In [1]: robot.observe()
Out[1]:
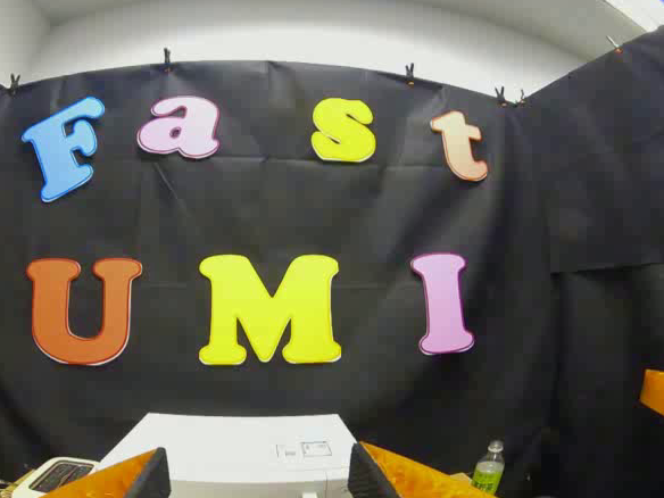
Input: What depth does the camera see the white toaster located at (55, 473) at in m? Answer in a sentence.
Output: That's 0.357 m.
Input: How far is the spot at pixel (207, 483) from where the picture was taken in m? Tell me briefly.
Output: Depth: 0.344 m.
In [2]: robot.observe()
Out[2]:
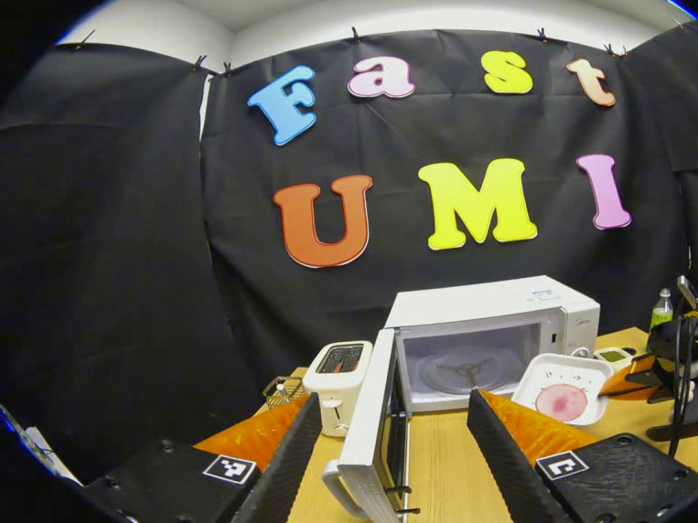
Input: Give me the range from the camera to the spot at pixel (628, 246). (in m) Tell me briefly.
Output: 0.631 m.
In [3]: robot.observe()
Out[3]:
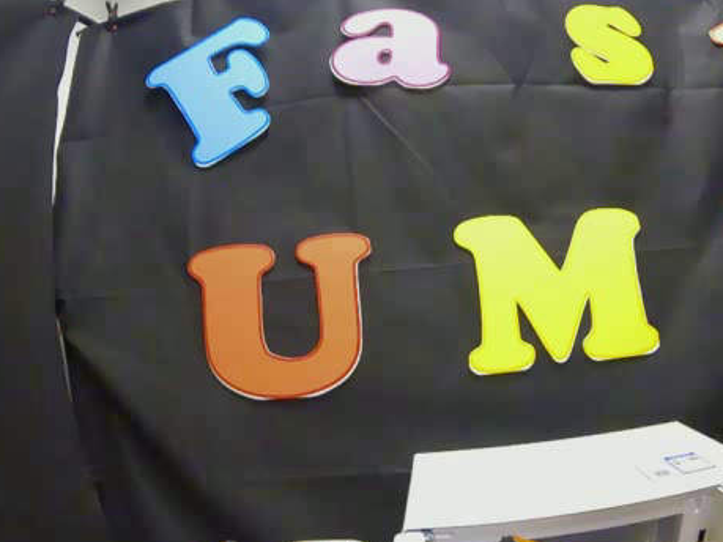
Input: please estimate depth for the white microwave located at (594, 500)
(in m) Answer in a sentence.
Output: Its depth is about 0.383 m.
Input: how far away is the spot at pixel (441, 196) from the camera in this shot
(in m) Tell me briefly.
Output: Looks like 0.827 m.
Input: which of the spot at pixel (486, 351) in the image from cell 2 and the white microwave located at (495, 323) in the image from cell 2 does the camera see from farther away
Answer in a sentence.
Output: The farther one is the spot at pixel (486, 351) in the image from cell 2.
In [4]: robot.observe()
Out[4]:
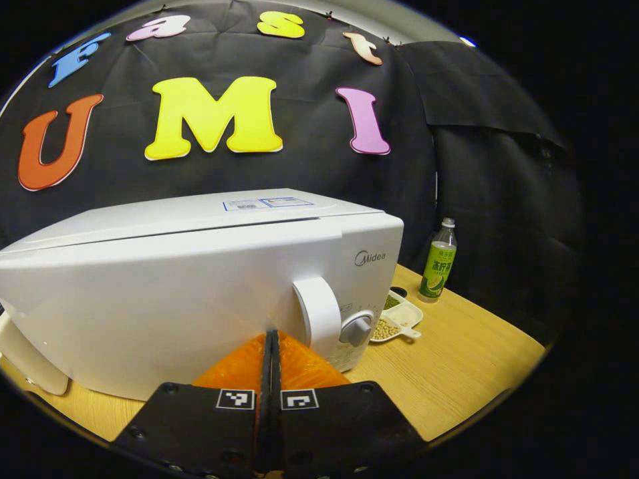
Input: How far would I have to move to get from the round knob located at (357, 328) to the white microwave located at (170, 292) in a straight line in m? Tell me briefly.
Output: Roughly 0.148 m.
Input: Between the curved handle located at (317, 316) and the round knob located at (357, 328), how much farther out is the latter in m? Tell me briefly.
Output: 0.049 m.
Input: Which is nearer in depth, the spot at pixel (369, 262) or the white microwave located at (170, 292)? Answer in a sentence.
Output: The white microwave located at (170, 292) is nearer the lens.
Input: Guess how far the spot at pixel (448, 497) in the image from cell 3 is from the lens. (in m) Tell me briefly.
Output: Looks like 0.453 m.
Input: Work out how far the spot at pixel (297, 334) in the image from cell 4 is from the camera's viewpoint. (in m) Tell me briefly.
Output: Estimated at 0.146 m.
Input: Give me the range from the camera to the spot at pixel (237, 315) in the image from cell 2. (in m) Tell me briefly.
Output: Somewhere near 0.909 m.
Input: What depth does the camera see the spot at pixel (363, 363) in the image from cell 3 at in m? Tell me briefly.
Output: Roughly 0.771 m from the viewpoint.
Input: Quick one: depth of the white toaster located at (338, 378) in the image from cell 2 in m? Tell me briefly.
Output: 0.474 m.
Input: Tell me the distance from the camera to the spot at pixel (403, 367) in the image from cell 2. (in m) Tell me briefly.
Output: Depth: 0.488 m.
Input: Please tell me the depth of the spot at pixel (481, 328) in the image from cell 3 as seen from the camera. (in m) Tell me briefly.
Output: 0.779 m from the camera.
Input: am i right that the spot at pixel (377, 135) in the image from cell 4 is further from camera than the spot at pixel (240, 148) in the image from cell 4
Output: yes
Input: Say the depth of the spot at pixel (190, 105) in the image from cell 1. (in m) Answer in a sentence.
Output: That's 0.879 m.
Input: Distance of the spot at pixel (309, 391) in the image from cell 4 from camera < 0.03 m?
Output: no
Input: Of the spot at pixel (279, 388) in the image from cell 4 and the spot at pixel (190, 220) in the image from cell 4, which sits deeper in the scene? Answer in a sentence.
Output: The spot at pixel (190, 220) in the image from cell 4 lies farther out.
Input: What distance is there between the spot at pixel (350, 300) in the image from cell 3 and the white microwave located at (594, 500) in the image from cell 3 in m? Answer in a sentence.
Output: It comes to 0.508 m.
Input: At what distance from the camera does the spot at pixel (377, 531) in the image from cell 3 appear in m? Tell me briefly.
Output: Around 0.701 m.
